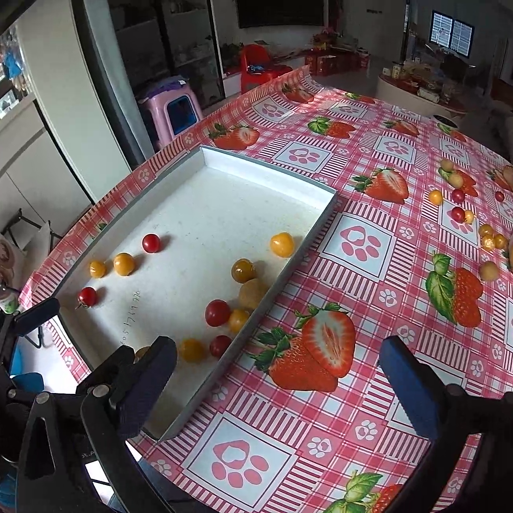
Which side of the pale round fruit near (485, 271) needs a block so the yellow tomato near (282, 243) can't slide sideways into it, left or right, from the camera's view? left
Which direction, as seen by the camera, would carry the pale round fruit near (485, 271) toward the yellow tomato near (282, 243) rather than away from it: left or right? left
